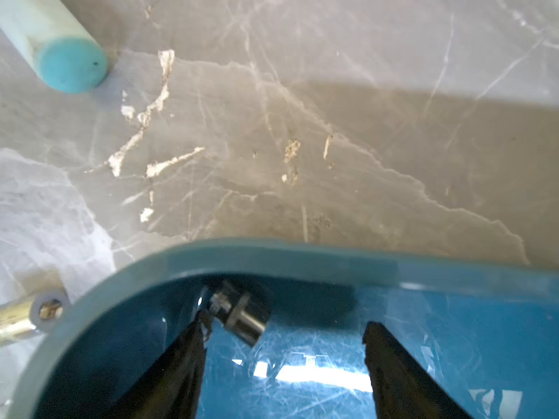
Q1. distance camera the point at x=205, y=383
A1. Maybe 110 mm.

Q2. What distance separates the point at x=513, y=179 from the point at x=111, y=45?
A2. My estimate is 190 mm.

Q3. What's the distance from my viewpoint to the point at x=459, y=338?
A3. The depth is 105 mm.

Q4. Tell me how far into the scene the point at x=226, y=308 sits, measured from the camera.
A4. That's 94 mm.

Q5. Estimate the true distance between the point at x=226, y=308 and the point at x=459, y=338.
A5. Approximately 103 mm.

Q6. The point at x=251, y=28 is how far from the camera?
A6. Roughly 104 mm.

